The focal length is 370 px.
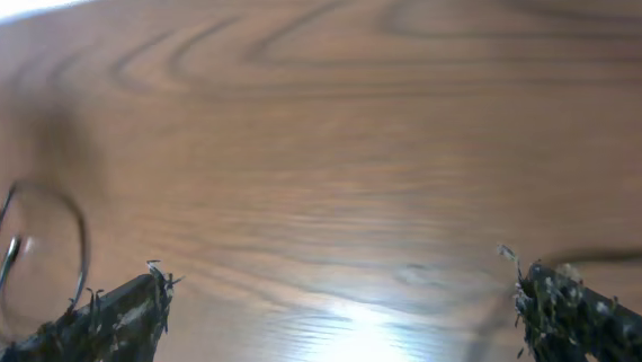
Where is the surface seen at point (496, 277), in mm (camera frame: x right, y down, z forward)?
(132, 73, 272)

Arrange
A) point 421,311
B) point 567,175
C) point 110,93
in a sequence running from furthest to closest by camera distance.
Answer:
point 110,93 > point 421,311 > point 567,175

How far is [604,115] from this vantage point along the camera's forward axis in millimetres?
249

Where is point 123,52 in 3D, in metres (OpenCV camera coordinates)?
(-0.235, -0.153, 0.436)

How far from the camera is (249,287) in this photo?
1.166 feet

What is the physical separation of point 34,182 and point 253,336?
0.374 meters

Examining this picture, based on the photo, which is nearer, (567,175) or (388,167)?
(567,175)

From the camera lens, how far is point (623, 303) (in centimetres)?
24.1

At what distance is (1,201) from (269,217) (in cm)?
42.7

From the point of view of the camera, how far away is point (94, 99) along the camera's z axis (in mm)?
452

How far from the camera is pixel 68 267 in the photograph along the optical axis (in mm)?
456

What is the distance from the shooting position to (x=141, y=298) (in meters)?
0.092

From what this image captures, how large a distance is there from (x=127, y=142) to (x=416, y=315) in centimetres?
36.2

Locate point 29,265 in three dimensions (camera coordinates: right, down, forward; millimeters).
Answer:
(-379, 110, 484)

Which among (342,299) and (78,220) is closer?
(342,299)

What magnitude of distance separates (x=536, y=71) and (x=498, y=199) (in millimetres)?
100

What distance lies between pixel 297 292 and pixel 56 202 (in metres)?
0.350

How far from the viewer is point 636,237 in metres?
0.239

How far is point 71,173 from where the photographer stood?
46.2 centimetres

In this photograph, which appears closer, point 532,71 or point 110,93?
point 532,71

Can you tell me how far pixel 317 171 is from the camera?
333 mm

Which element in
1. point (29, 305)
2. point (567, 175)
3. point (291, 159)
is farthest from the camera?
point (29, 305)

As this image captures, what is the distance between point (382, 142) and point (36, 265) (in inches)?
18.65
